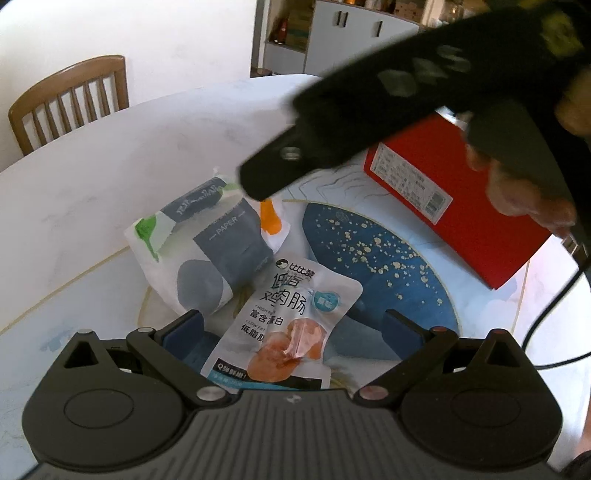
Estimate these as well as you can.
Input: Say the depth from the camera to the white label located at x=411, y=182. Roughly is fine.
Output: The camera is 10 inches from the white label located at x=411, y=182.
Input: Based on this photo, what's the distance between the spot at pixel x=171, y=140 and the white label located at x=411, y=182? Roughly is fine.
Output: It comes to 11 inches.
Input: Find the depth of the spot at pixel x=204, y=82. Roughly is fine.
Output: 40 inches.
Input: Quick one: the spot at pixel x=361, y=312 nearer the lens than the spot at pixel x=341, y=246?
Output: Yes
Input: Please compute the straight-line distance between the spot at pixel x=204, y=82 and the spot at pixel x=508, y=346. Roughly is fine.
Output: About 51 inches.
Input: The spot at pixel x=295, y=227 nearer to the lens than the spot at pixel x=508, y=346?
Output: No
